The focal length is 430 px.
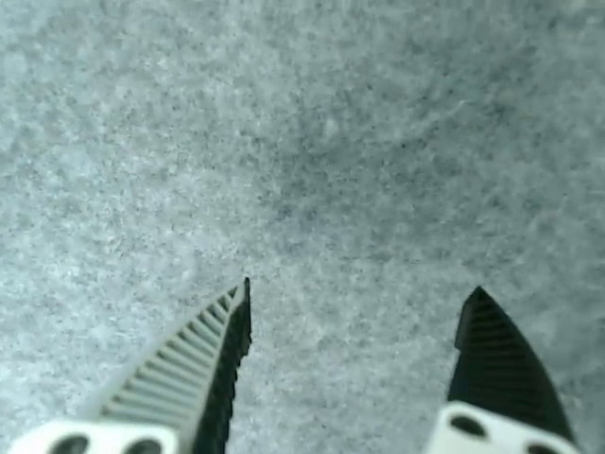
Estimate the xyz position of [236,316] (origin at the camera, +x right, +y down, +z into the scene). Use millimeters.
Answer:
(-17, 23, 110)

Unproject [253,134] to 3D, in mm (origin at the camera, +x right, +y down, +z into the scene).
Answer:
(-15, -29, 135)

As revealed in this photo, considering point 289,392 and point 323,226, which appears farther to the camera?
point 289,392

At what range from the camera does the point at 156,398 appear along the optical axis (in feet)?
0.27

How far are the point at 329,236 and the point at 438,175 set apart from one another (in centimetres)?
4.1

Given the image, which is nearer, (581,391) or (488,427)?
(488,427)

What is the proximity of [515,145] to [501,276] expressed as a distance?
4.6 cm

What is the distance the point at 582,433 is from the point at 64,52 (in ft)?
0.77

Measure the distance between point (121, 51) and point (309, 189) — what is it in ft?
0.23

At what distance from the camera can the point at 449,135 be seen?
135mm

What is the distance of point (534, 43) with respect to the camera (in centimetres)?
12.7

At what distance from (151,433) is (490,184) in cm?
12.1

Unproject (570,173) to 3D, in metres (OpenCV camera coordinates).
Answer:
(0.088, -0.018, 0.139)

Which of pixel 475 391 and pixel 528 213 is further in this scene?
pixel 528 213

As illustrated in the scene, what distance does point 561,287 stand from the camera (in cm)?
15.2

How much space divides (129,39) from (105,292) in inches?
3.34

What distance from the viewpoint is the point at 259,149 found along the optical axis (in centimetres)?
13.6

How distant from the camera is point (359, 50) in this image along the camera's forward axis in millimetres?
127

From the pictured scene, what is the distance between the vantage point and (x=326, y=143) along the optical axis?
136 mm

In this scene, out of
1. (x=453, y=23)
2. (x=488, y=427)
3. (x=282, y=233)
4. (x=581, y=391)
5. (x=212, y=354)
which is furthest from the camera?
(x=581, y=391)

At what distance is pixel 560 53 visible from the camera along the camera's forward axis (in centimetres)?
12.8

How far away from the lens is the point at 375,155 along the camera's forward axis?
137mm

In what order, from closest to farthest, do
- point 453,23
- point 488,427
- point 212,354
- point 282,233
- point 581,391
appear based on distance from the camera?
point 488,427, point 212,354, point 453,23, point 282,233, point 581,391
